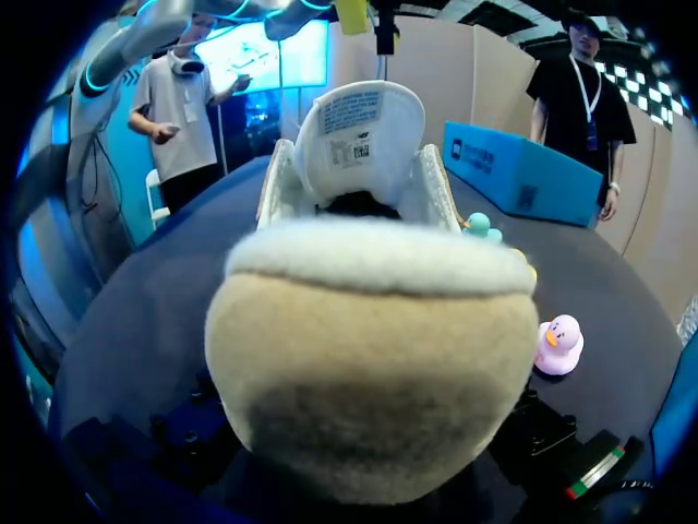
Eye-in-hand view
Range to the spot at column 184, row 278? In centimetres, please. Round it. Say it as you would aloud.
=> nineteen centimetres
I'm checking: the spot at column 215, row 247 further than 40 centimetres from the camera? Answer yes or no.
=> no
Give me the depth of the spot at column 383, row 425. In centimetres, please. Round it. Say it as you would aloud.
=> four centimetres
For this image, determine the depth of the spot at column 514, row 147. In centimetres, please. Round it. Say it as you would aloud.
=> twenty-nine centimetres
